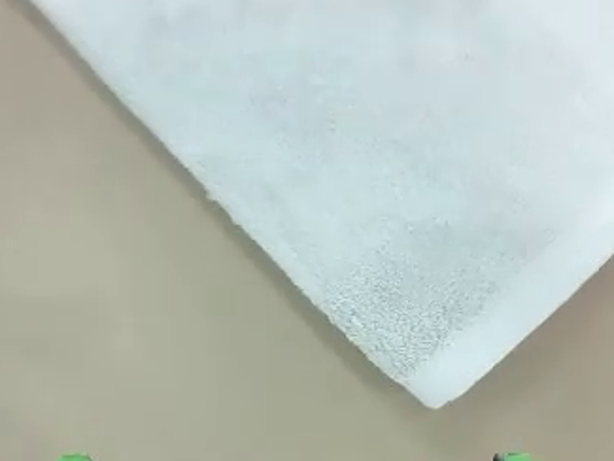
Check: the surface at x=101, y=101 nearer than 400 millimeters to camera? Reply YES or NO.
YES.
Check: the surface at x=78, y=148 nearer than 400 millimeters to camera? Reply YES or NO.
YES.
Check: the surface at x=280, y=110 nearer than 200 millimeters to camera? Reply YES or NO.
NO.
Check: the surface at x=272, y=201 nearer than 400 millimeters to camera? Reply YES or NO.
YES.
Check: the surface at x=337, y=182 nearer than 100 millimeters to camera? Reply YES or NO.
NO.
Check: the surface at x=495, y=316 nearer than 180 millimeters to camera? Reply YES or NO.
NO.
